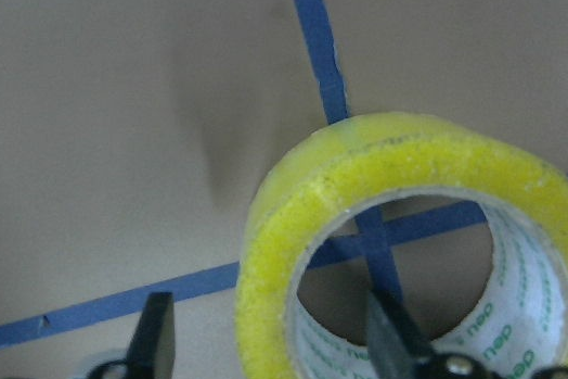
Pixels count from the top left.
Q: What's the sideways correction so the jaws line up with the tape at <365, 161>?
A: Right 25 mm.
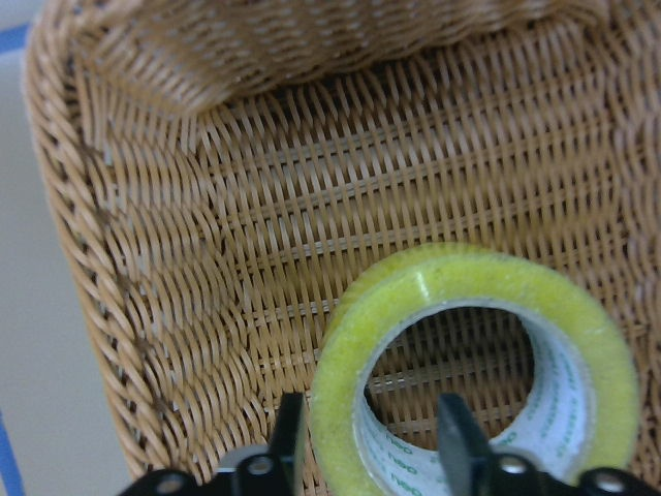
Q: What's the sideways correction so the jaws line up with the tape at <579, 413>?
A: Right 85 mm.
